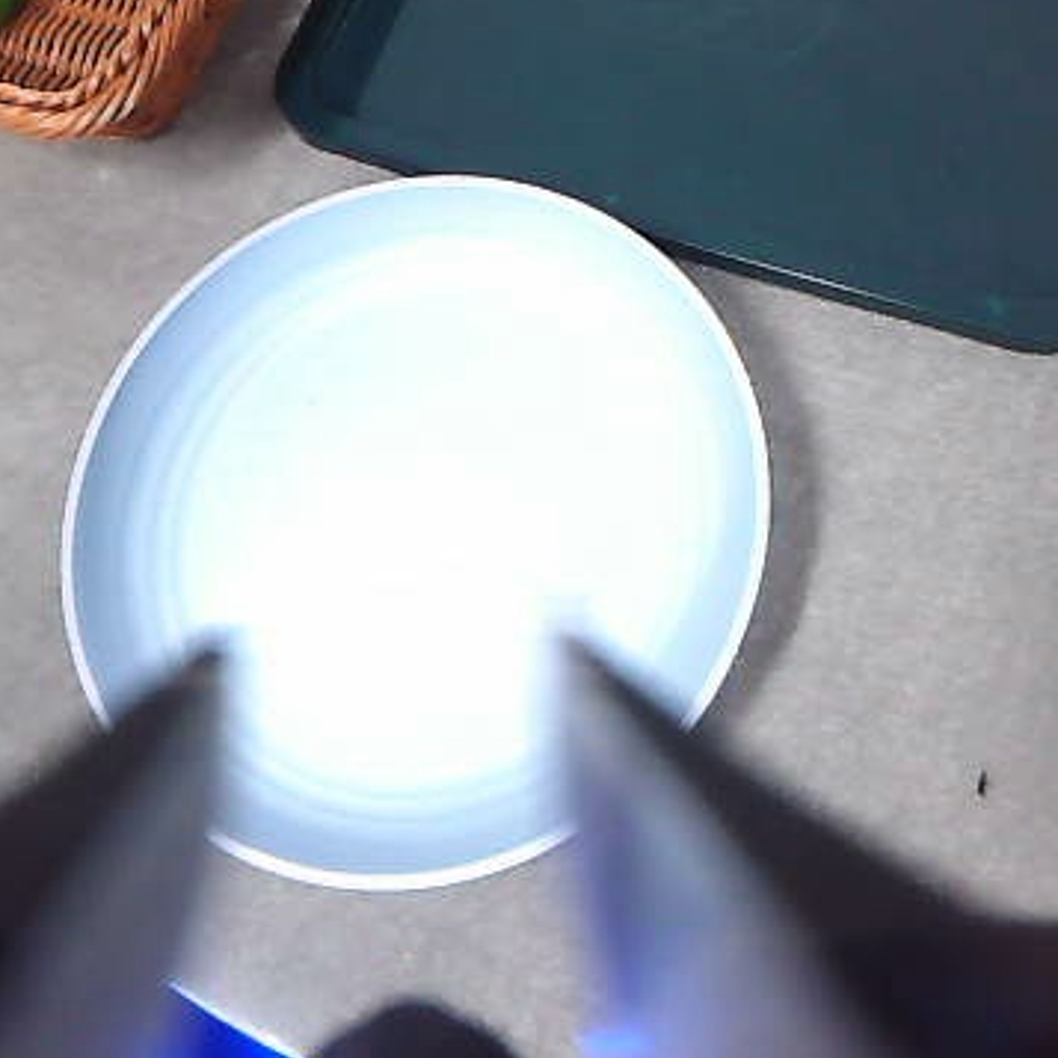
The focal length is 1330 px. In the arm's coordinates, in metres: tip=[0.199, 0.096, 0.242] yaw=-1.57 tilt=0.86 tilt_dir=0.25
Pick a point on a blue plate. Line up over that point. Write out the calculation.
Blue plate: at (419, 526)
Going straight down, the gripper lands at: (651, 935)
Offset right in the image ≈ -0.056 m
Offset up in the image ≈ 0.108 m
Image right, in the arm's axes = (cos(yaw), sin(yaw)) = (cos(-1.57), sin(-1.57)) = (0.001, -1.000)
Image up, in the arm's axes = (-sin(yaw), cos(yaw)) = (1.000, 0.001)
Move = offset right × image right + offset up × image up = -0.056 × (0.001, -1.000) + 0.108 × (1.000, 0.001) = (0.108, 0.056) m
Target = tip + move = (0.199, 0.096) + (0.108, 0.056) = (0.307, 0.152) m
Distance to move = √(0.108² + 0.056²) = 0.122 m
Already lined up (within 0.02 m)? 0.122 ≥ 0.02, so no
